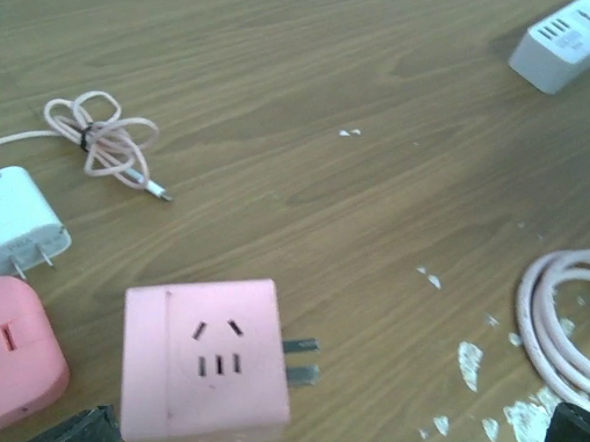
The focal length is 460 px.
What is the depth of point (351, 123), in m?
0.326
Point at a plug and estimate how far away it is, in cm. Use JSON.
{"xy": [207, 377], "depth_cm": 16.8}
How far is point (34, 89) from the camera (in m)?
0.290
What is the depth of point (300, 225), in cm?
27.7
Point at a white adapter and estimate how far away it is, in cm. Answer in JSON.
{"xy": [558, 48], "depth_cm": 36.6}
